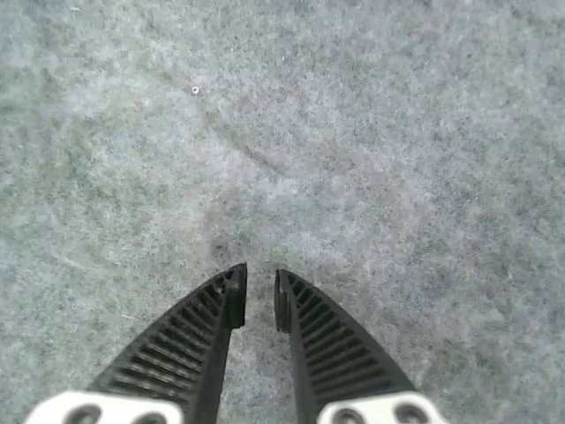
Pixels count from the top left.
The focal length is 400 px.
[request] How far does the camera sit from point (113, 176)?
[reply] 14.2 cm
[request] How far does the camera sit from point (45, 223)?
[reply] 14.0 cm
[request] How far does the camera sit from point (321, 354)?
[reply] 9.5 cm
[request] How far does the camera sit from point (437, 365)?
[reply] 13.7 cm
[request] How far does the camera sit from point (266, 376)?
[reply] 13.6 cm
[request] How far does the camera sit from point (389, 322)?
[reply] 13.8 cm
